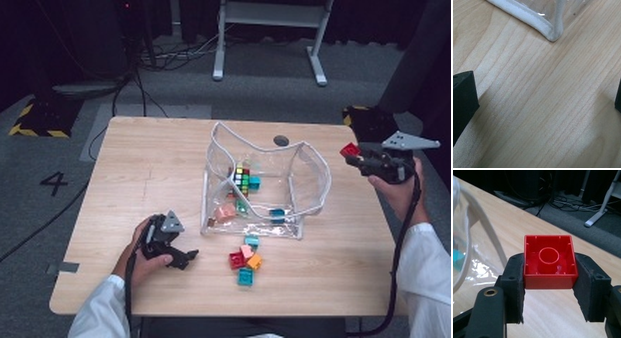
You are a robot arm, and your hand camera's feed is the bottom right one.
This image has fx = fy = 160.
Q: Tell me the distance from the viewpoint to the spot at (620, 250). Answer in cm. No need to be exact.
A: Roughly 143 centimetres
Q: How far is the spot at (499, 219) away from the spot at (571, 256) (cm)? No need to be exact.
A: Roughly 39 centimetres
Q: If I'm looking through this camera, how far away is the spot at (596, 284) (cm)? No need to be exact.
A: Roughly 7 centimetres
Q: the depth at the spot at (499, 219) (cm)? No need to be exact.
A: Roughly 45 centimetres
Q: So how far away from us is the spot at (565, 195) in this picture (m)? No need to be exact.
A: Roughly 2.10 metres
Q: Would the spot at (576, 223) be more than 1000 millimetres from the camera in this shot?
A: Yes
